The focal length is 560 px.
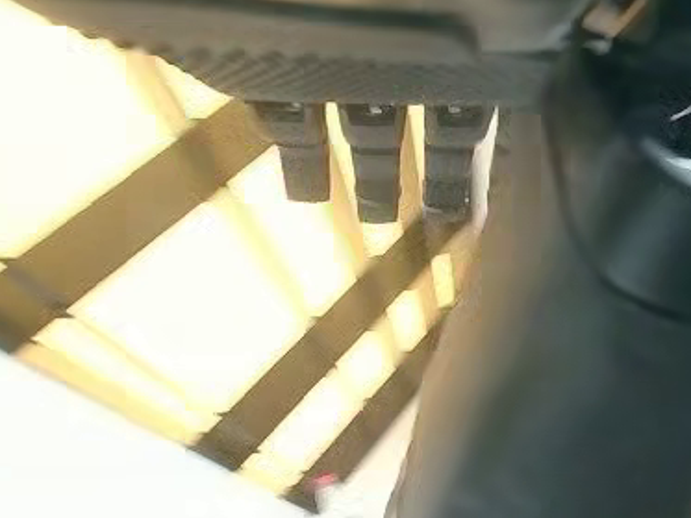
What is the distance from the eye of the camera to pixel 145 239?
85.7 centimetres

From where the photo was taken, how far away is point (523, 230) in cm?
5.7

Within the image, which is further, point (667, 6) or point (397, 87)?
point (397, 87)

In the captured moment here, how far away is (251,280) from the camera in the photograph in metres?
1.061

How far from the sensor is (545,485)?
0.066 m

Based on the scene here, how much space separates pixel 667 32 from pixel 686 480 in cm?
4.9

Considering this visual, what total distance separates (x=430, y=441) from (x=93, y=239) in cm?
80.2

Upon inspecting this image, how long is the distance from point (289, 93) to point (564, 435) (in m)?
0.056

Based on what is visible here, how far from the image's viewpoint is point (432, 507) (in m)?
0.079

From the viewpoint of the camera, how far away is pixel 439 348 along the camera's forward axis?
0.257 ft

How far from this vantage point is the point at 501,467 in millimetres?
68

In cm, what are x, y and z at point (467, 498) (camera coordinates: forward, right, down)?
(7.3, 1.6, 3.2)

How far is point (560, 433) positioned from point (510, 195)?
0.028 meters

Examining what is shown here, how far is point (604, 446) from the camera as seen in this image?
0.060m

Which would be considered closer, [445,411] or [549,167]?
[549,167]

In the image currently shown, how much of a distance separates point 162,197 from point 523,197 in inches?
32.98

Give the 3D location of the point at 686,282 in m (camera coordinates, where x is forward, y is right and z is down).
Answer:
(0.047, 0.031, 0.002)

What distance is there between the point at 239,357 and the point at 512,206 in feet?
3.703

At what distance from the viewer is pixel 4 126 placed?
0.697m

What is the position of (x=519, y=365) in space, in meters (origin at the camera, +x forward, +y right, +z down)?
(0.061, 0.019, 0.012)

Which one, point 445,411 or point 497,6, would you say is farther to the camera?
point 445,411
